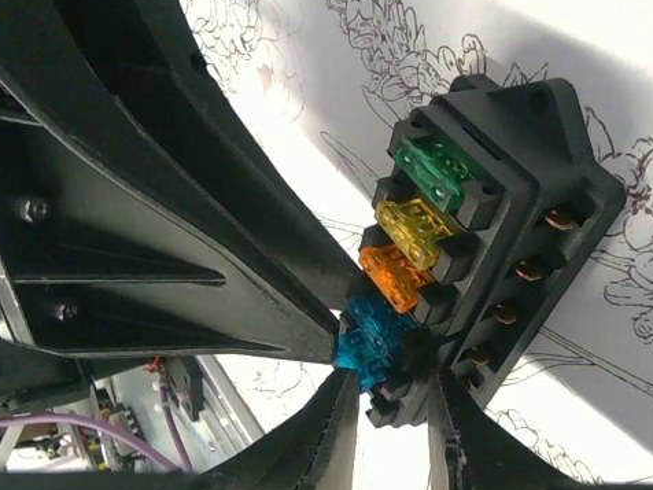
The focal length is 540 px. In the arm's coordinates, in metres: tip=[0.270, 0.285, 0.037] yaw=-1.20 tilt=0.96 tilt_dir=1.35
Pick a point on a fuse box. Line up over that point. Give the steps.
Fuse box: pixel (497, 201)
Going straight down, the gripper lands at: (378, 378)
Gap right in the image ~ 0.032 m
Gap up in the image ~ 0.053 m
Image right, in the arm's axes = (cos(yaw), sin(yaw)) = (cos(-1.20), sin(-1.20)) = (0.362, -0.932)
Image up, in the arm's axes = (-sin(yaw), cos(yaw)) = (0.932, 0.362)
Move = gap right * image right + gap up * image up = 0.032 * (0.362, -0.932) + 0.053 * (0.932, 0.362) = (0.061, -0.011) m
Target = tip + move = (0.270, 0.285) + (0.061, -0.011) = (0.331, 0.274) m
Distance to move = sqrt(0.061**2 + (-0.011)**2) = 0.062 m
Lined up already (within 0.02 m)? 0.062 >= 0.02, so no
